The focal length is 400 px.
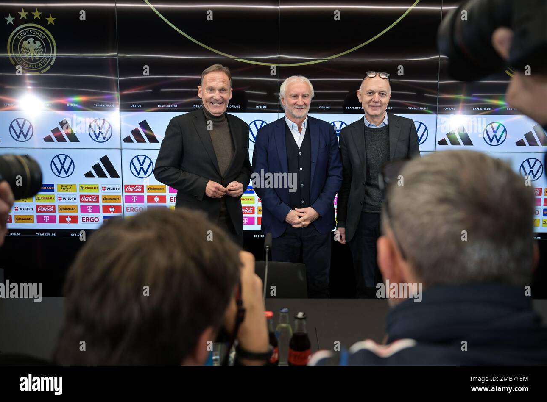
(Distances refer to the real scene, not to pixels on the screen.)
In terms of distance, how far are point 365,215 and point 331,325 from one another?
5.05ft

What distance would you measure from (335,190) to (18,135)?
2.79 meters

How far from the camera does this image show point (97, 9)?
3409mm

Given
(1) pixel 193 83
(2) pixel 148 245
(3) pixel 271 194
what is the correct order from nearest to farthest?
1. (2) pixel 148 245
2. (3) pixel 271 194
3. (1) pixel 193 83

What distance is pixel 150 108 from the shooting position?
138 inches

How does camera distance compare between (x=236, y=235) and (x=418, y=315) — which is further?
(x=236, y=235)

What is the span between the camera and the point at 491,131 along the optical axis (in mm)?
3519

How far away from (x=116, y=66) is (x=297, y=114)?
66.0 inches

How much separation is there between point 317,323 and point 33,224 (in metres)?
3.14

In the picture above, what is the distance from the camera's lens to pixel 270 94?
349 cm

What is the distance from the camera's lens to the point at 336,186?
2914 millimetres

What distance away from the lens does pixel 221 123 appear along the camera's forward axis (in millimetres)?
2965

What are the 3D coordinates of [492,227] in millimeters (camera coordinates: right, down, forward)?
(346, 41, 635)

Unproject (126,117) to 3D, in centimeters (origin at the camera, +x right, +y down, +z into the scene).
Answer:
(-128, -72, 350)

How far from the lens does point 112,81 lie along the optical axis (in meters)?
3.47

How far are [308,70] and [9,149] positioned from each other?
270 centimetres

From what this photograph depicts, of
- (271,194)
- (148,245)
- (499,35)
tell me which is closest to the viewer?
(148,245)

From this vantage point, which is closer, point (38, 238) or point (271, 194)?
point (271, 194)

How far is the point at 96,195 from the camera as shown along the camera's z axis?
359 cm

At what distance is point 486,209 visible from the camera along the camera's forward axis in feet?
2.08

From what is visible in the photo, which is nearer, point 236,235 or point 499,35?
point 499,35

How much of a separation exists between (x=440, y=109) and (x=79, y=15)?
10.5 feet

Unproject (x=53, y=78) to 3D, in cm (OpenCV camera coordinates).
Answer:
(-190, -106, 349)
